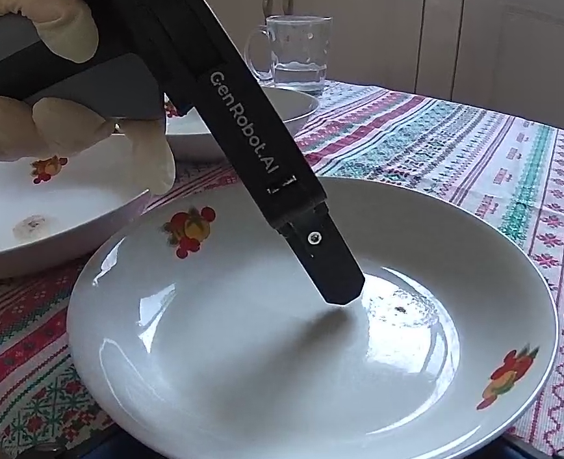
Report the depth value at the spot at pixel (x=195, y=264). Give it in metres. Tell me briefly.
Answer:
It's 0.20 m away.
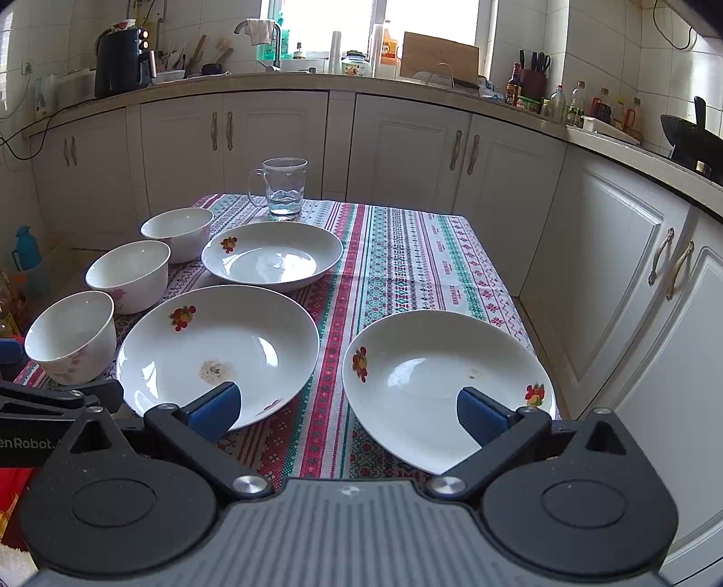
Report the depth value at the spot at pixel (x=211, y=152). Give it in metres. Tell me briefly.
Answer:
It's 1.05 m away.
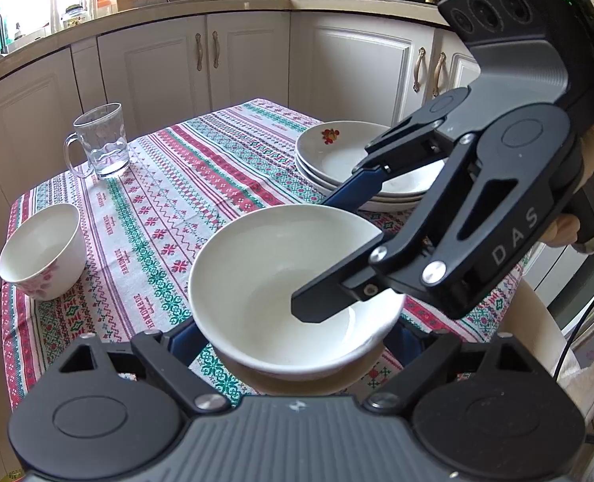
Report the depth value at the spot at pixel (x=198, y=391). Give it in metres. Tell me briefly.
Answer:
It's 0.06 m away.
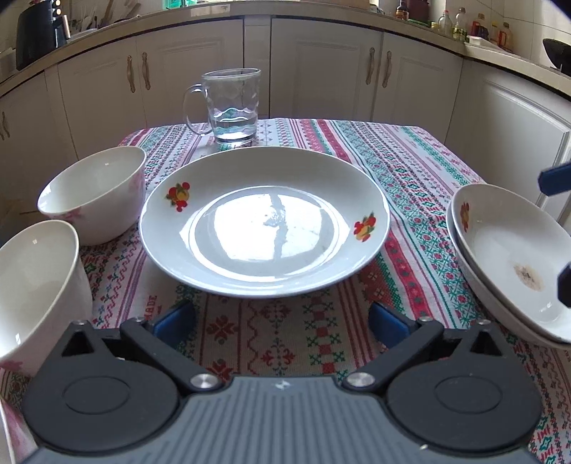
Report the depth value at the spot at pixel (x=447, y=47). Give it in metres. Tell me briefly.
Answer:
It's 0.63 m away.
